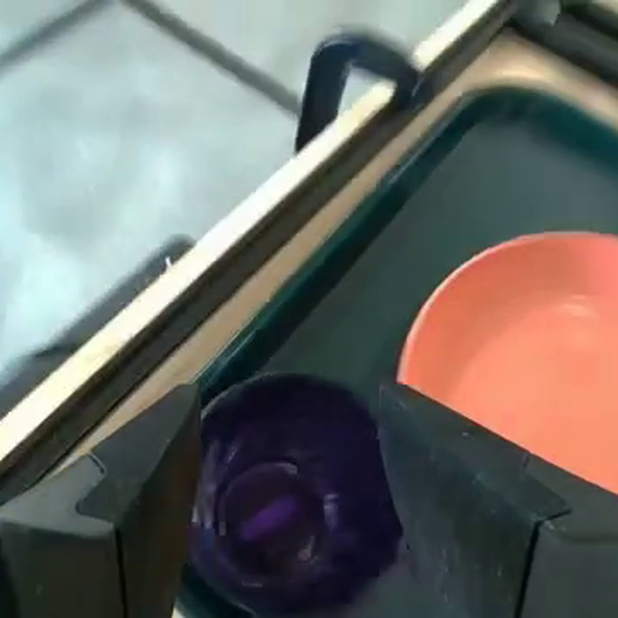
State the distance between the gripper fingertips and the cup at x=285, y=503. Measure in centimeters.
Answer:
19.5
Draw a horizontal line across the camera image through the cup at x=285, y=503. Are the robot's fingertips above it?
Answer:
yes
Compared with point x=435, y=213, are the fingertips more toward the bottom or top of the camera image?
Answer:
bottom
